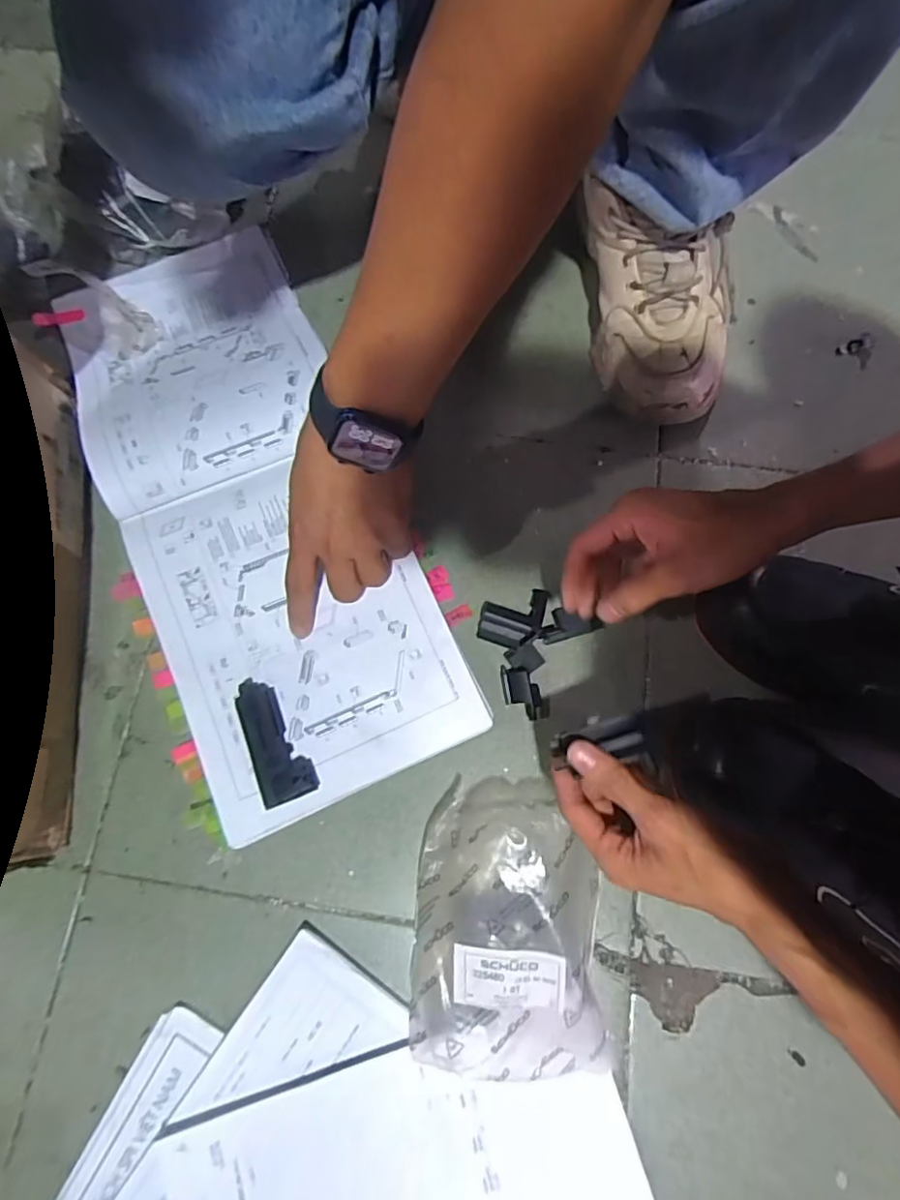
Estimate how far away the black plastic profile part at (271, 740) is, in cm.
42.8
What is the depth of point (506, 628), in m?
0.461
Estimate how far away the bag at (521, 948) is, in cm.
38.3
